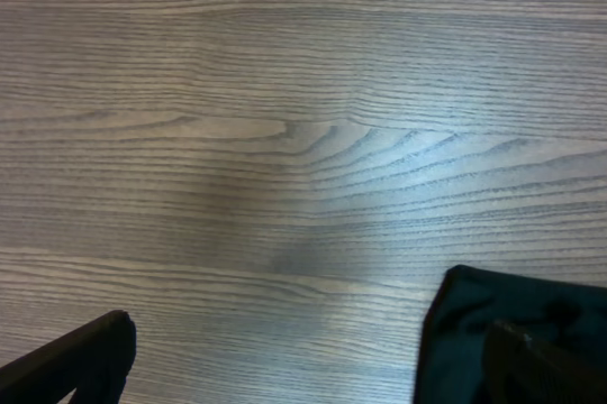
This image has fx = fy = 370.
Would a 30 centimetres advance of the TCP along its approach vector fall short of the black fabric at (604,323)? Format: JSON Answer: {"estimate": false}
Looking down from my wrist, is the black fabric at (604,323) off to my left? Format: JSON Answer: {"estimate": false}
